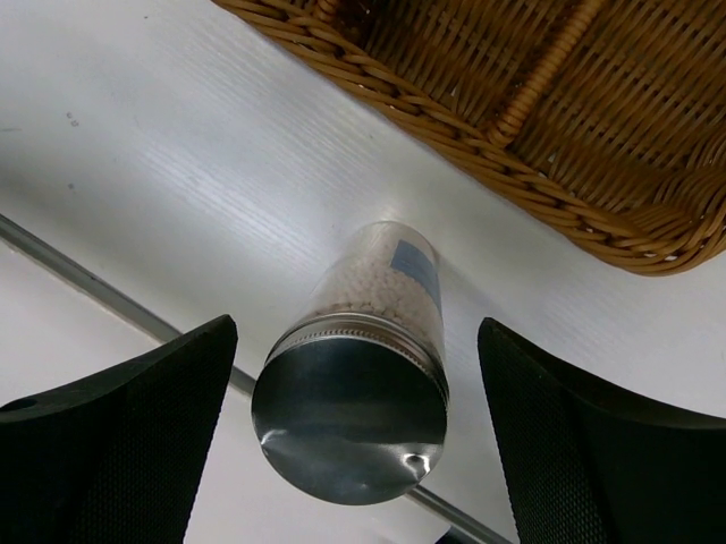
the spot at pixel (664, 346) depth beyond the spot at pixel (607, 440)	19.2 centimetres
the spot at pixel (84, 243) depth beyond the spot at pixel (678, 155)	6.6 centimetres
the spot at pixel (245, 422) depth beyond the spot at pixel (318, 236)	4.0 centimetres
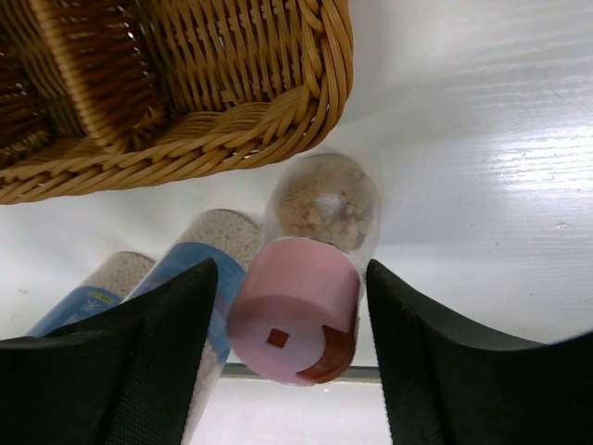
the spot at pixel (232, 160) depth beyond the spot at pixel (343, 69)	2.3 centimetres
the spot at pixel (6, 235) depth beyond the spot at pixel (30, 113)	7.6 centimetres
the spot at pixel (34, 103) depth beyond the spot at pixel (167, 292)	10.1 centimetres
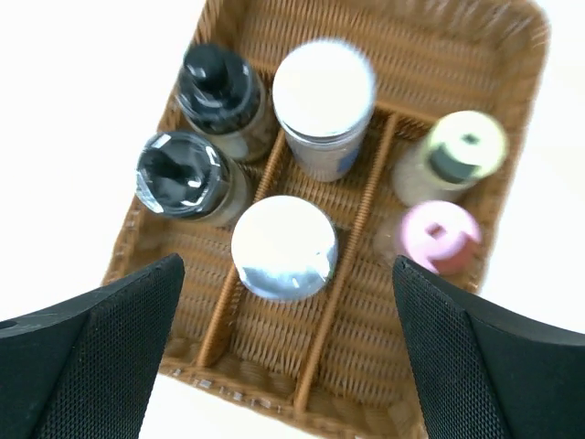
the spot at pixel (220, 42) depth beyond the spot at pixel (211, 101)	9.6 centimetres
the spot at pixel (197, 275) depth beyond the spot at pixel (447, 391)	25.7 centimetres
